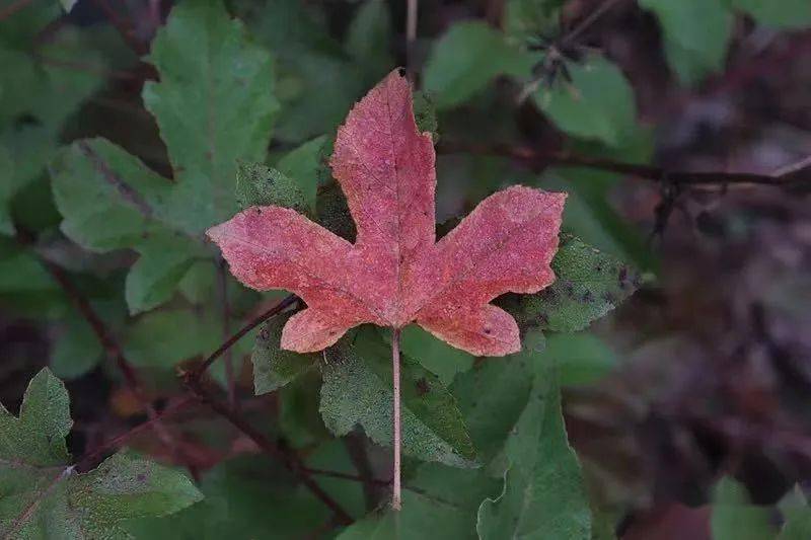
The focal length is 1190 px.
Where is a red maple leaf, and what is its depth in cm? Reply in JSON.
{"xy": [396, 241], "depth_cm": 26.8}
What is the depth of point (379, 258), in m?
0.269
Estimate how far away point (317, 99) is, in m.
0.398
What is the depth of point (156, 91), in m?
0.320
